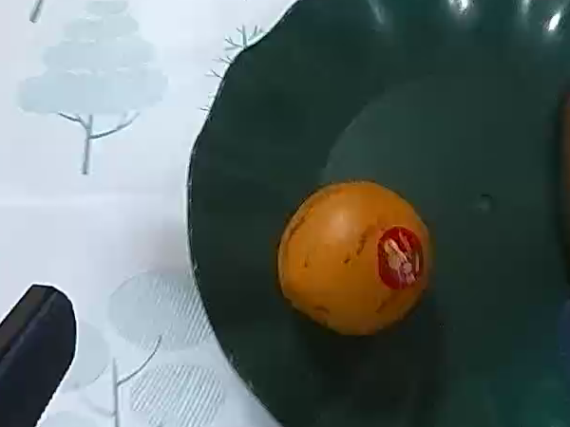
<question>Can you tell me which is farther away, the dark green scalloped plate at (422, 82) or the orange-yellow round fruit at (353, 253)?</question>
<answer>The dark green scalloped plate</answer>
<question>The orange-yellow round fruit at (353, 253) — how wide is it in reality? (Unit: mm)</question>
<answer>49 mm</answer>
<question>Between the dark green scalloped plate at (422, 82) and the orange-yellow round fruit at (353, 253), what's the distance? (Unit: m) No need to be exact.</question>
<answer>0.12 m</answer>
